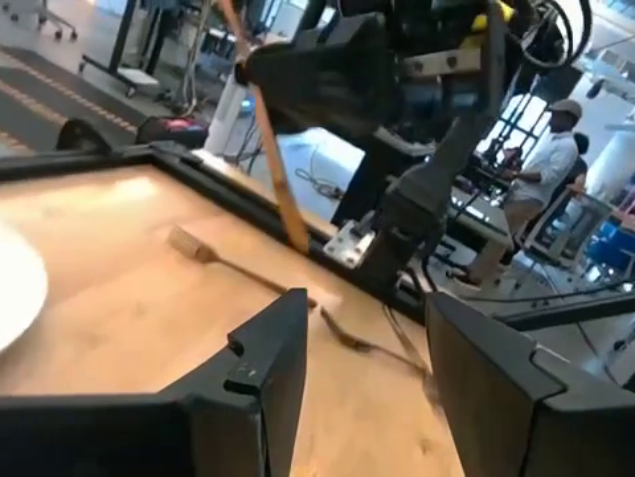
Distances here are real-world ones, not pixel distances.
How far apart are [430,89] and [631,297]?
43.8cm

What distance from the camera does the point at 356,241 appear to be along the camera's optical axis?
653 millimetres

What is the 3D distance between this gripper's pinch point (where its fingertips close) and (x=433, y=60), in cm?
17.2

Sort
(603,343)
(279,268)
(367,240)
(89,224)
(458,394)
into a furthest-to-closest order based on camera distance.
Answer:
(603,343) > (367,240) > (279,268) > (89,224) > (458,394)

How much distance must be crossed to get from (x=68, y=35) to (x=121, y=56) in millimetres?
1018

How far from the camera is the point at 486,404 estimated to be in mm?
74

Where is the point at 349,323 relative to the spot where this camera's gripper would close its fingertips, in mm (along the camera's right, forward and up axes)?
(24, 384, -78)

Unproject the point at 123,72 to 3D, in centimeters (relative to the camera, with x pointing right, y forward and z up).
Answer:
(-178.8, 402.3, 153.5)

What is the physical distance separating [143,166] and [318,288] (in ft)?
1.012

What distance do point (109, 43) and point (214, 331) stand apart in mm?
5112

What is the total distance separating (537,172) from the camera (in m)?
3.095

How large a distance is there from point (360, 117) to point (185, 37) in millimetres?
4862

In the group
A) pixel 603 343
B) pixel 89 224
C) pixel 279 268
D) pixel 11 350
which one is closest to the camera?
pixel 11 350

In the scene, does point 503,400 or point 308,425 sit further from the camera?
point 308,425

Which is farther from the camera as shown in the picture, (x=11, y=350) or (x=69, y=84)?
(x=69, y=84)

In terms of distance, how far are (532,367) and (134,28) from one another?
4958 millimetres

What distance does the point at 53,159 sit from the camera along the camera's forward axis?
0.485 meters

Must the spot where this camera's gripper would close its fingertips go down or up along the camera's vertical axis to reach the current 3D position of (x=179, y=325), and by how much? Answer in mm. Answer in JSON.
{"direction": "down", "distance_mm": 53}

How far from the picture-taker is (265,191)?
716mm

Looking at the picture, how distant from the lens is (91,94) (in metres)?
3.571

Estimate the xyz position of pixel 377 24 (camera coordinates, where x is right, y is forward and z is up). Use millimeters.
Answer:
(33, 234, 117)

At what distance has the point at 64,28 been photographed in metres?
4.579

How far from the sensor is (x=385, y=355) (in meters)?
0.468

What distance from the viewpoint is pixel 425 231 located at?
1.753 ft

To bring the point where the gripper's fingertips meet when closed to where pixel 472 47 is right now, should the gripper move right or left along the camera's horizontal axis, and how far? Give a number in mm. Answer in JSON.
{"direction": "right", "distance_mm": 65}

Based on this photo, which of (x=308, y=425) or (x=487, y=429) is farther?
(x=308, y=425)

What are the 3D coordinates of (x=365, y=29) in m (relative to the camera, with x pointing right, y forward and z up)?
(0.027, 0.233, 0.114)
